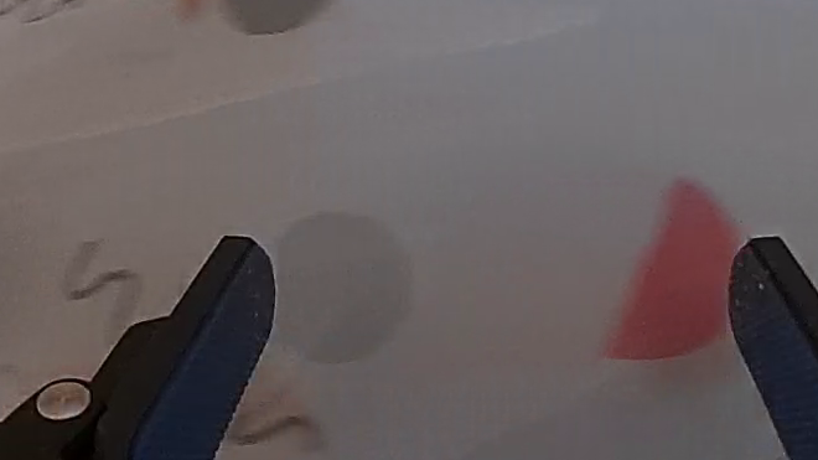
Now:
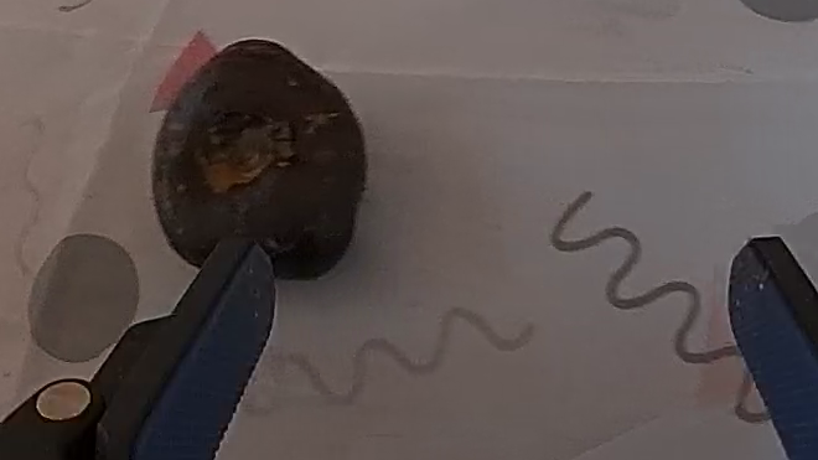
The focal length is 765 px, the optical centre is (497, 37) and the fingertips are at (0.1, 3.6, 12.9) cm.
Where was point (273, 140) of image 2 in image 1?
out of view
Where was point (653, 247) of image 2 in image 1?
[151, 283]
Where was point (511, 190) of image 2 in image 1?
[35, 250]
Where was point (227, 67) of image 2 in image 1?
out of view
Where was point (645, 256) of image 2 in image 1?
[144, 293]
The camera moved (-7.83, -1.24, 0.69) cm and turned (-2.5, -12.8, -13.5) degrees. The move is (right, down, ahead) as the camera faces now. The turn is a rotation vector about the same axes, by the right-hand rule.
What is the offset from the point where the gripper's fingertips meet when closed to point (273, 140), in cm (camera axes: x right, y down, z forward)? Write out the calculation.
Match in image 1: out of view, so can't triangulate
Depth ~ 14.1 cm
Right of the camera ~ -4.3 cm
Down from the camera ~ 2.0 cm
Offset = (right, down, depth) - fingertips = (-4.3, 2.0, 14.1) - (0.1, 3.6, 12.9) = (-4.4, -1.6, 1.2) cm
Between the fingers? no
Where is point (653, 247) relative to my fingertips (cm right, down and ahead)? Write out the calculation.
Match in image 1: (151, 283)
Lens distortion: too large to triangulate
Depth ~ 14.5 cm
Right of the camera ~ 3.1 cm
Down from the camera ~ 4.2 cm
Offset = (right, down, depth) - fingertips = (3.1, 4.2, 14.5) - (0.1, 3.6, 12.9) = (3.0, 0.6, 1.6) cm
Between the fingers? maybe
